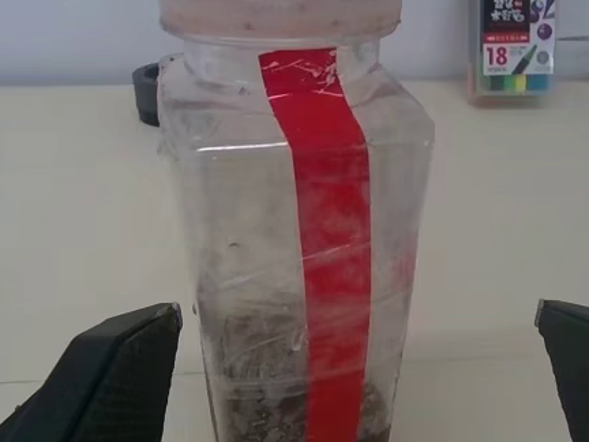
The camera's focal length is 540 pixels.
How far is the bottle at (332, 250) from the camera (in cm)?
9.7
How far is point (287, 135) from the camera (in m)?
0.08
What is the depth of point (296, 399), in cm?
11.1
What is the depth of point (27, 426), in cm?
6.2
